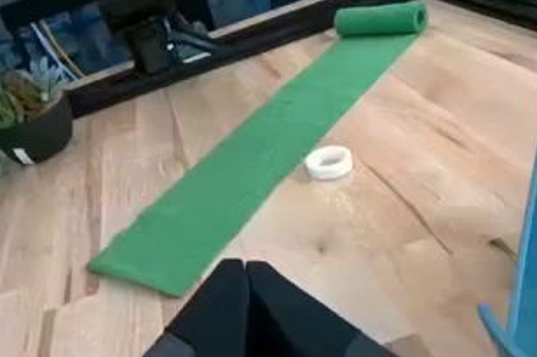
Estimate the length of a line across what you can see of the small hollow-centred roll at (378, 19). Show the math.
True span ≈ 10.3 cm
Edge pixels: (335, 22), (425, 17)
Span in pixels = √((425 - 335)² + (22 - 17)²) = 90 px
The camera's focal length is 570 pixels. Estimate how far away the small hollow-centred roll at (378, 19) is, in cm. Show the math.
Distance = focal length · true span / span in pixels = 570 · 10.3 / 90 = 65.2 cm
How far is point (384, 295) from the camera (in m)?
0.31
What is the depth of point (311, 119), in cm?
53.1
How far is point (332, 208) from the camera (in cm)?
39.9
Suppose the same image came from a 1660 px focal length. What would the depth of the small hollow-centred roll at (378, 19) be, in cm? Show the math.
Distance = focal length · true span / span in pixels = 1660 · 10.3 / 90 = 190.0 cm
